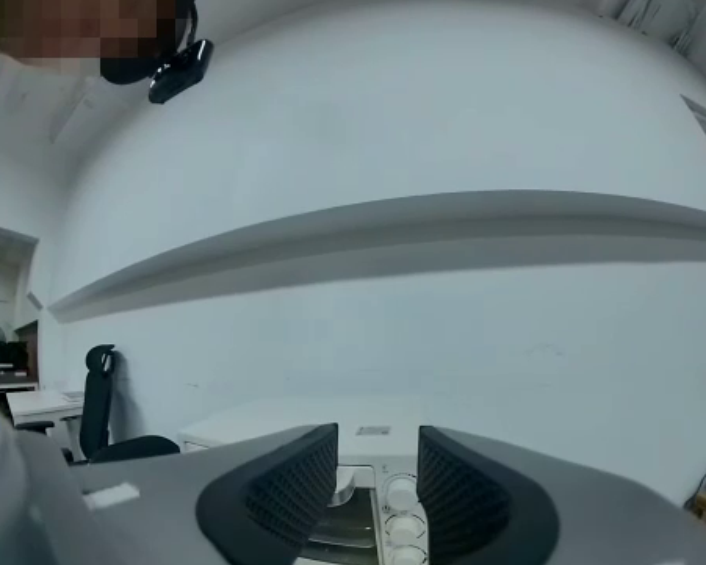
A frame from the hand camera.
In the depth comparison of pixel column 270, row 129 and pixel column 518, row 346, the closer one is pixel column 518, row 346.
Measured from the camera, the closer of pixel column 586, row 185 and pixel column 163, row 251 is pixel column 586, row 185.
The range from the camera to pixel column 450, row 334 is 0.58m.
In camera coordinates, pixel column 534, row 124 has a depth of 0.46m.
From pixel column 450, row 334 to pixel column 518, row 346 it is 0.19m.
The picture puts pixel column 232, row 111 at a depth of 0.75m.
